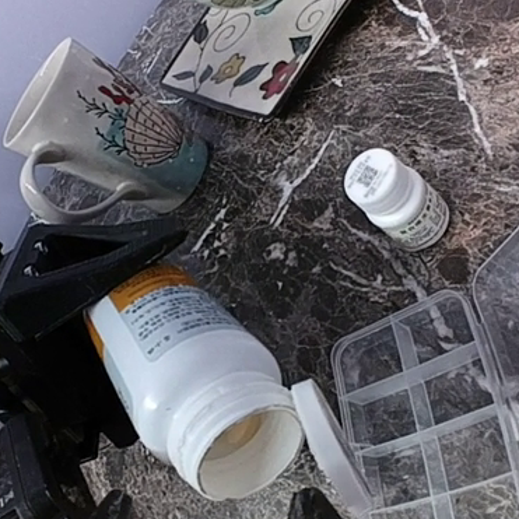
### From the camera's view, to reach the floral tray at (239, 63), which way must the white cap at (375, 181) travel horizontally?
left

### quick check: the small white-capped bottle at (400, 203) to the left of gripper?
nope

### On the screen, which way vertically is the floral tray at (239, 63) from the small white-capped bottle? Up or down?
up

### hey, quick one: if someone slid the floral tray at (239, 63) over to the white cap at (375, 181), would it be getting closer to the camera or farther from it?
closer

